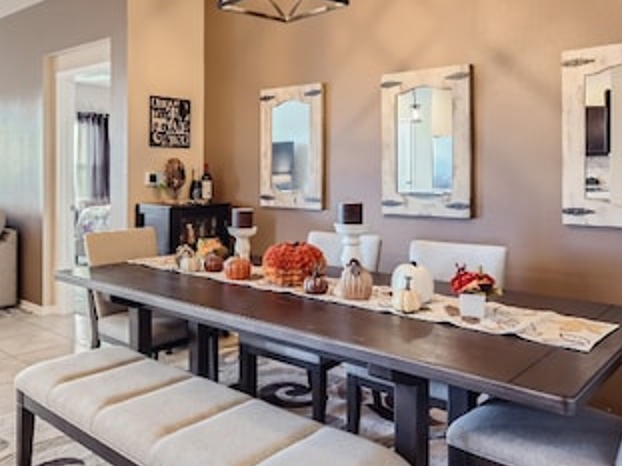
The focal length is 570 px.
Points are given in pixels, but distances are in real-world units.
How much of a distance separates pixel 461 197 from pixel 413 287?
131 cm

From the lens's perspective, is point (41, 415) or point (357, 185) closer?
point (41, 415)

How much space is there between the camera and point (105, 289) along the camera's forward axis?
2.44m

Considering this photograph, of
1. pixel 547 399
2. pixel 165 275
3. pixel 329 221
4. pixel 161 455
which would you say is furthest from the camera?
pixel 329 221

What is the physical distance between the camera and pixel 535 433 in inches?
71.4

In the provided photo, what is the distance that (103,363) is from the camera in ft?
7.30

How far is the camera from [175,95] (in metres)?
4.35

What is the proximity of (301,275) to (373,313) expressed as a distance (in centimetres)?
45

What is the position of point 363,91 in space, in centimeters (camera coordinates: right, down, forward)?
(33, -93, 363)

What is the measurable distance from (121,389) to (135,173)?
243 cm

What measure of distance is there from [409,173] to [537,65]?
910mm

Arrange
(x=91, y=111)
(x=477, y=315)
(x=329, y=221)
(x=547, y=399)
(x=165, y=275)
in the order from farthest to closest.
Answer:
(x=91, y=111), (x=329, y=221), (x=165, y=275), (x=477, y=315), (x=547, y=399)

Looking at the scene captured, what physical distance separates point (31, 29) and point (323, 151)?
307cm

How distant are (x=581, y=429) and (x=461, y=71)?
2012 millimetres

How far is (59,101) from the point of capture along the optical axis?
187 inches

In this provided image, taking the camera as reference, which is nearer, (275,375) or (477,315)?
(477,315)

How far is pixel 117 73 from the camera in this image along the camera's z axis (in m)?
4.10

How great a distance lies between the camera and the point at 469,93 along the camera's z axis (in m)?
3.18

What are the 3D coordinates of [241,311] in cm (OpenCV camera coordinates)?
(-25, 27, 202)

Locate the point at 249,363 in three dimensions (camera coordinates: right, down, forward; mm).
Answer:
(-325, 650, 2932)

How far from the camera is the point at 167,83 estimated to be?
4276 millimetres

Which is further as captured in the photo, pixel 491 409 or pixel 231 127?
pixel 231 127

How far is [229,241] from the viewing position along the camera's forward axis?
4441mm
